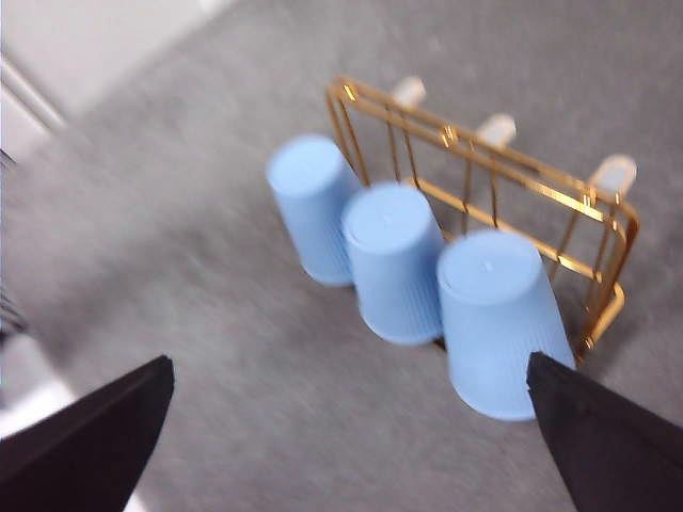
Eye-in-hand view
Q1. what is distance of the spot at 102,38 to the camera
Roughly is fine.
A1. Approximately 130 cm.

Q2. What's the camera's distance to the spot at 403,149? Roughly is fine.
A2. Depth: 53 cm.

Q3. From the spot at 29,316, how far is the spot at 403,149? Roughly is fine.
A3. Best guess: 46 cm.

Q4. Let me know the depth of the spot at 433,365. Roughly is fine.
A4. About 39 cm from the camera.

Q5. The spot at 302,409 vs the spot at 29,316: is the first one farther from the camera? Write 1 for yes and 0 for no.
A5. 0

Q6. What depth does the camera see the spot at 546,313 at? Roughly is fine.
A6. Around 27 cm.

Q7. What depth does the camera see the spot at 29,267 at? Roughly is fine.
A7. 59 cm, roughly.

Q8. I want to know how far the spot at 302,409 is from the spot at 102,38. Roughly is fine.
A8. Around 130 cm, point to point.

